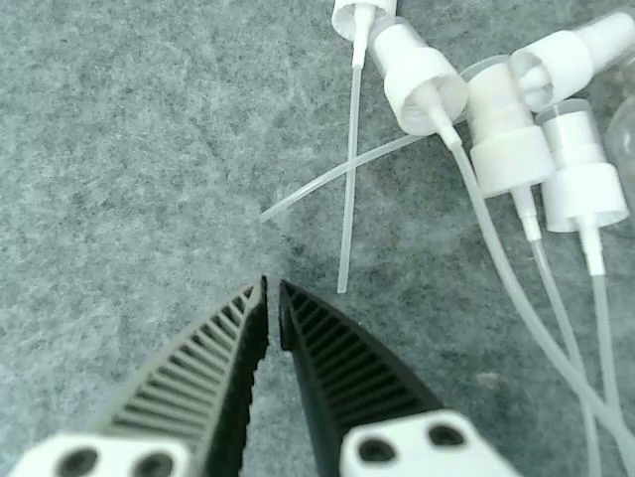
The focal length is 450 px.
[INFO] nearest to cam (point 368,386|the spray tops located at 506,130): Point 368,386
